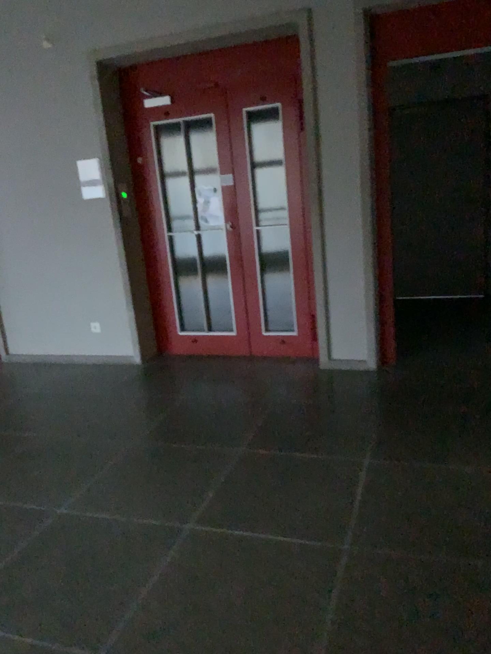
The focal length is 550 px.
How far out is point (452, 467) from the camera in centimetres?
262

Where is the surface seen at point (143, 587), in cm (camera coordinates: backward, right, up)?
(-200, -37, -99)

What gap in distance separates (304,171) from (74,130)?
188cm

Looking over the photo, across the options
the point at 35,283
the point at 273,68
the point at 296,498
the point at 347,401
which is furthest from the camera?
the point at 35,283

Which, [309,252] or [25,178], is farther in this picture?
[25,178]

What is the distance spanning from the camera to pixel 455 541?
2102 millimetres

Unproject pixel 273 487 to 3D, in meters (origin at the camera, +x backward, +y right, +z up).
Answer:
(-2.58, 0.14, -0.80)

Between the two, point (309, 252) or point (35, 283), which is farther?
point (35, 283)

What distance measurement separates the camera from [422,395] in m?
3.47

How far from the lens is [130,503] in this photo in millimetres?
2566

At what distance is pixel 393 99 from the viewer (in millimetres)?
3971

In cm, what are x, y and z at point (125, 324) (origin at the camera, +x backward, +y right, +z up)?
(-466, -102, -4)

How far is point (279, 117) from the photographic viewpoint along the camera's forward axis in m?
4.03

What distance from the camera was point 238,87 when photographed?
4.05m

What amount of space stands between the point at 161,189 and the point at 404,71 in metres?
2.06

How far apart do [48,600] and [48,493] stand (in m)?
0.81

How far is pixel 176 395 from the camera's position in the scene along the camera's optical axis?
3.87 m

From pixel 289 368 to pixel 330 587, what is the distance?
94.1 inches

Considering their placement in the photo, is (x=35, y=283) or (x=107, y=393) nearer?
(x=107, y=393)

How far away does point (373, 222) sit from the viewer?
12.4ft

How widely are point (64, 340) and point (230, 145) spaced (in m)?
2.28

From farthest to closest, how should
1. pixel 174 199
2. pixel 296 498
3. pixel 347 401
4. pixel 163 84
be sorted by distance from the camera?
pixel 174 199, pixel 163 84, pixel 347 401, pixel 296 498

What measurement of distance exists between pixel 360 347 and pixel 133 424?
1721mm
